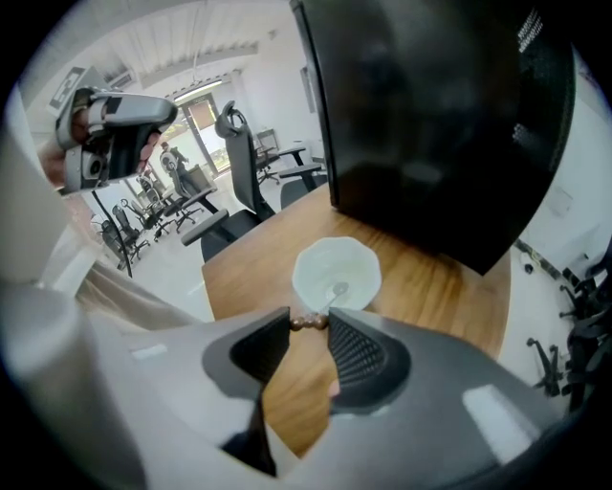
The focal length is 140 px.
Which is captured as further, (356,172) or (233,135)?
(233,135)

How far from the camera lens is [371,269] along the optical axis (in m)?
0.159

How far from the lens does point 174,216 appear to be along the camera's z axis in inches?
103.89

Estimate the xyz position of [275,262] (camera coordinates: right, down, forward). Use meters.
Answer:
(-0.068, 0.051, 0.304)

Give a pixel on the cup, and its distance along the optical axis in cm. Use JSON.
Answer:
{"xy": [320, 260], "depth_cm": 19.4}

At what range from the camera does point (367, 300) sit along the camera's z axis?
134 millimetres

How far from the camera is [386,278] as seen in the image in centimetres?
22.7

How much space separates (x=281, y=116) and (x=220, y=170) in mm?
2591

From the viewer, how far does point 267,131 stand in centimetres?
305.3

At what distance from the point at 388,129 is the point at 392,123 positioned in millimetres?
10

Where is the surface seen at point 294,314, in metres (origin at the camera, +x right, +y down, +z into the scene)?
(-0.022, 0.124, 0.220)

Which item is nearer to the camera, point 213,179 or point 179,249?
point 179,249

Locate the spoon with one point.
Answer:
[339, 288]

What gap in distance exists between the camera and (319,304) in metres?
0.148

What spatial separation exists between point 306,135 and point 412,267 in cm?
301.8

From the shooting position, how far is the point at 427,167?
151mm

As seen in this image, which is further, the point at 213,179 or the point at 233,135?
the point at 213,179

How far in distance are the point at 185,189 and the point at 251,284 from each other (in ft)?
10.318

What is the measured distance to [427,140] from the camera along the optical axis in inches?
5.10
